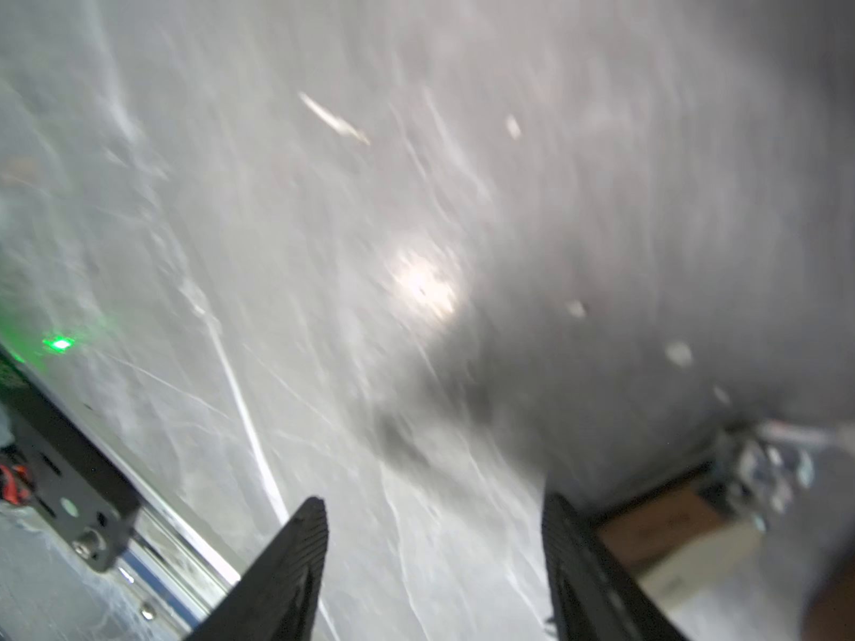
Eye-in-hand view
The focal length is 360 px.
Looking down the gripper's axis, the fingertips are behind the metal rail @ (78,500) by 5.1 centimeters.
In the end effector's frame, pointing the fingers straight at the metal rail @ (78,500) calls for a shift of 15.9 centimeters to the left and 6.0 centimeters down.
